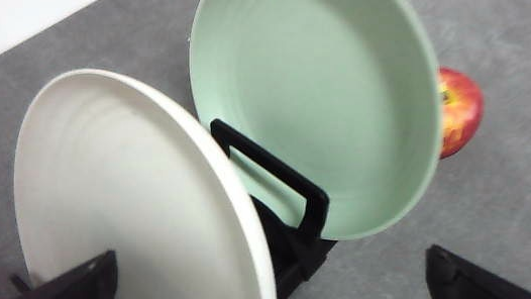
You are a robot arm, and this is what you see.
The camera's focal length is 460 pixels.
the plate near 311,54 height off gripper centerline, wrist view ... up: 3.7 cm
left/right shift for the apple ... right: 14.9 cm
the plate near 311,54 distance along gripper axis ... 20.4 cm
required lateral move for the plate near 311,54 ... right
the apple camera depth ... 36.2 cm
